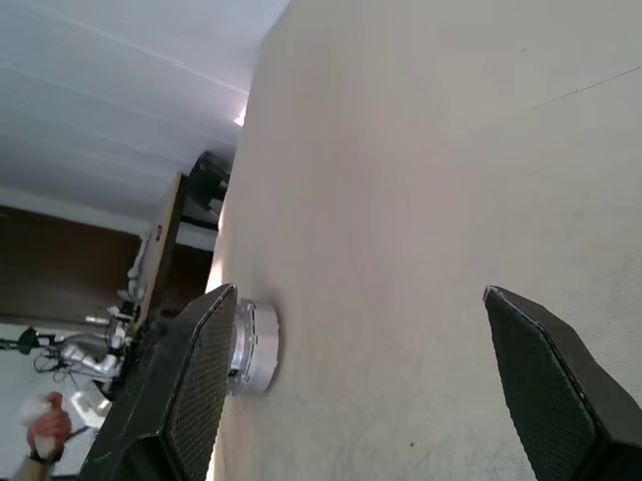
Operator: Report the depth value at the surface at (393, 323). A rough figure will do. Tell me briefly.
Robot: It's about 0.23 m away.
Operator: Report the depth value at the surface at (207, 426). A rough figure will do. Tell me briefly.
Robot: It's about 0.08 m away.
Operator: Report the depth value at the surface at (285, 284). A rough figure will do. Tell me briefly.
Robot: It's about 0.38 m away.
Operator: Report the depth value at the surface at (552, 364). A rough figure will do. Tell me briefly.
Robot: It's about 0.07 m away.
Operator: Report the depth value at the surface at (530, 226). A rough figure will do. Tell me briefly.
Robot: It's about 0.17 m away.
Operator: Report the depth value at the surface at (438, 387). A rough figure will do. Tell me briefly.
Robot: It's about 0.19 m away.
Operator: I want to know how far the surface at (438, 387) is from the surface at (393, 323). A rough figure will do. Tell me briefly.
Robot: Estimated: 0.05 m.
